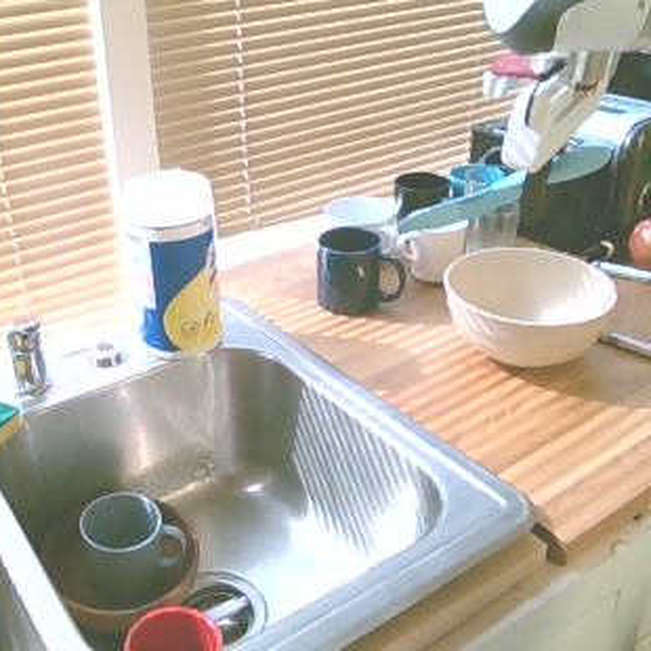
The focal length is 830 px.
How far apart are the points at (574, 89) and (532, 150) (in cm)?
8.4
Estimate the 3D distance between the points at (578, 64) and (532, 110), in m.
0.066
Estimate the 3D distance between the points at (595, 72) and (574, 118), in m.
0.068
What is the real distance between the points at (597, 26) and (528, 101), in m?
0.107
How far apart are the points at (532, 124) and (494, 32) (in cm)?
11.8
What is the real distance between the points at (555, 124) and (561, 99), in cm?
2.6
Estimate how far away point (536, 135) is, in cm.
77.3
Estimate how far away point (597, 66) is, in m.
0.782
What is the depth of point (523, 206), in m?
0.902
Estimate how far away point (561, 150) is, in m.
0.873
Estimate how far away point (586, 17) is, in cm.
65.9
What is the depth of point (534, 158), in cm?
78.4
